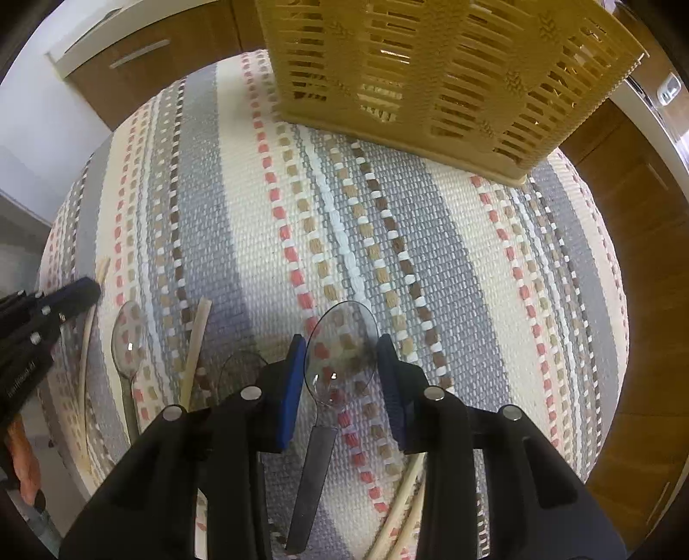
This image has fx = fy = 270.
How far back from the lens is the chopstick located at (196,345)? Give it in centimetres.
The chopstick located at (196,345) sits about 12.7 cm away.
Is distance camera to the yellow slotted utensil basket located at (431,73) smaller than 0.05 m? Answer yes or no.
No.
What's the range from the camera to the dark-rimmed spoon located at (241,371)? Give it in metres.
Roughly 0.127 m from the viewpoint.
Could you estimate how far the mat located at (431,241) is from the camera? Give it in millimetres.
It's about 142 mm away.
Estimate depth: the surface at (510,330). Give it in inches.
5.2 in, roughly.
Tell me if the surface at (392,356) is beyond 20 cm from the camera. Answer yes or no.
No.
